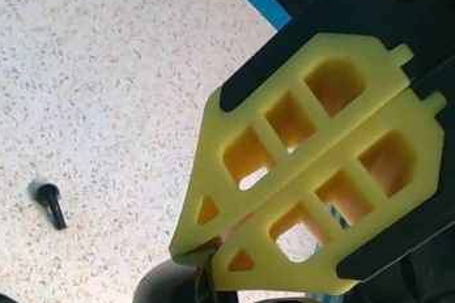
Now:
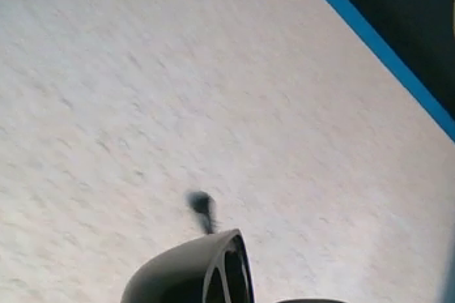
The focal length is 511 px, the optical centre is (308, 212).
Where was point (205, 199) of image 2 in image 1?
[50, 189]
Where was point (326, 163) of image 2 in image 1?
[191, 127]
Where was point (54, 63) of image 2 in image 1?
out of view
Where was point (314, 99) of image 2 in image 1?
[174, 55]
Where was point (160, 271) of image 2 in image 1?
on the gripper
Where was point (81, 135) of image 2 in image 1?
out of view
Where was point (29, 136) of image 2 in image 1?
out of view
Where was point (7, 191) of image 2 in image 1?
out of view
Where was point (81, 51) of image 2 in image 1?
out of view
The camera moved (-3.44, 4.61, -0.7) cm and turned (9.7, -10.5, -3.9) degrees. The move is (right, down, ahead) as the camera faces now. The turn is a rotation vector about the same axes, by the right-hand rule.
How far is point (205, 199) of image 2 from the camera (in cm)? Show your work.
Match in image 1: (50, 189)
Lens distortion: small
With the camera's turn undone = (50, 189) rotated by (-9.7, 10.5, 3.9) degrees = (157, 261)
Parallax in y = 261 - 199 = 62 px
Pixels from centre = 261 - 212 = 49 px
Depth = (focal length × move down - pixels from centre × move ahead) / parallax = (511 × 4.61 - 49 × (-0.7)) / 62 = (2355.71 - (-34.3)) / 62 = 2390.01 / 62 = 38.5 cm
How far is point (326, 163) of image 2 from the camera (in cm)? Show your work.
Match in image 1: (191, 127)
Lens distortion: small
With the camera's turn undone = (191, 127) rotated by (-9.7, 10.5, 3.9) degrees = (291, 211)
Parallax in y = 211 - 163 = 48 px
Pixels from centre = 211 - 212 = -1 px
Depth = (focal length × move down - pixels from centre × move ahead) / parallax = (511 × 4.61 - (-1) × (-0.7)) / 48 = (2355.71 - 0.7) / 48 = 2355.01 / 48 = 49.1 cm
